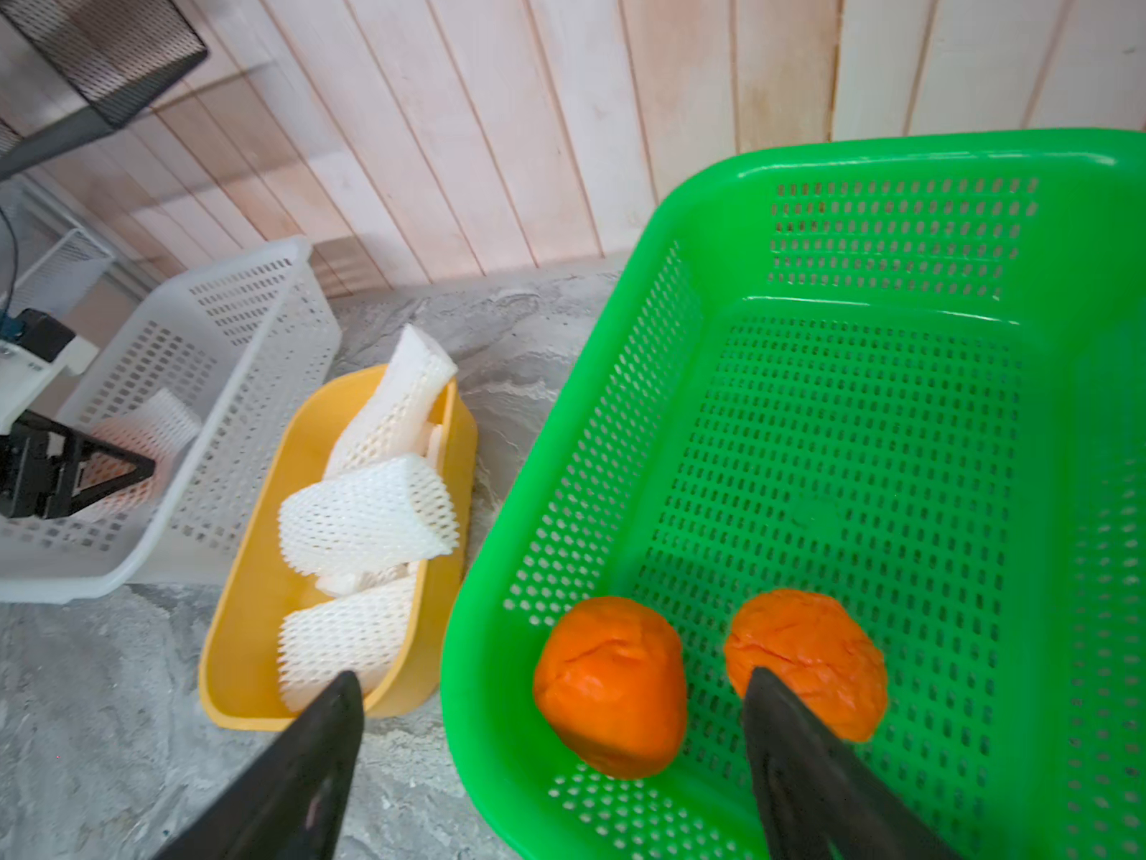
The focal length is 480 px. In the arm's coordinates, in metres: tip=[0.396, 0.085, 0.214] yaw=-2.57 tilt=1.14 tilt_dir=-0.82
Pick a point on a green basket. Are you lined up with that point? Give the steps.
Green basket: at (864, 445)
Where the gripper would land if it went straight down: (699, 767)
Offset right in the image ≈ 0.123 m
Offset up in the image ≈ 0.147 m
Image right, in the arm's axes = (cos(yaw), sin(yaw)) = (cos(-2.57), sin(-2.57)) = (-0.841, -0.541)
Image up, in the arm's axes = (-sin(yaw), cos(yaw)) = (0.541, -0.841)
Move = offset right × image right + offset up × image up = 0.123 × (-0.841, -0.541) + 0.147 × (0.541, -0.841) = (-0.024, -0.190) m
Goal = tip + move = (0.396, 0.085) + (-0.024, -0.190) = (0.372, -0.105) m
Distance to move = √((-0.024)² + (-0.190)²) = 0.192 m
Lined up (within 0.02 m)? 0.192 ≥ 0.02, so no
